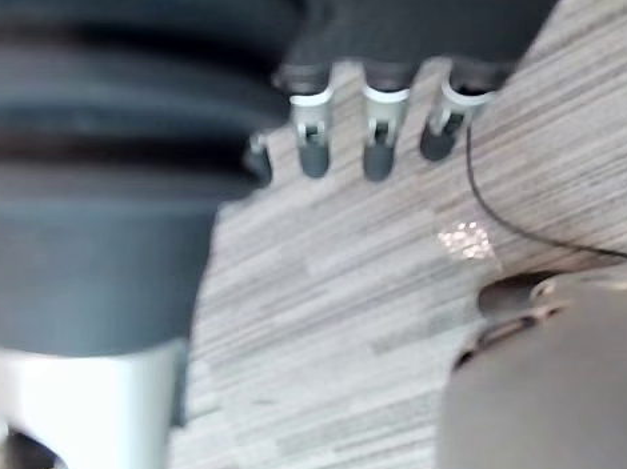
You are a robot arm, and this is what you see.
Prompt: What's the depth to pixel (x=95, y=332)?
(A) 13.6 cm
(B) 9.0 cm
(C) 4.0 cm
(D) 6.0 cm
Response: D

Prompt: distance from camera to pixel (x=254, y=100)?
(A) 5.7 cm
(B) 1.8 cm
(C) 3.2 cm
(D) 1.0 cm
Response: A

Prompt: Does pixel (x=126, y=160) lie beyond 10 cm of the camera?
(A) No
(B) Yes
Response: A

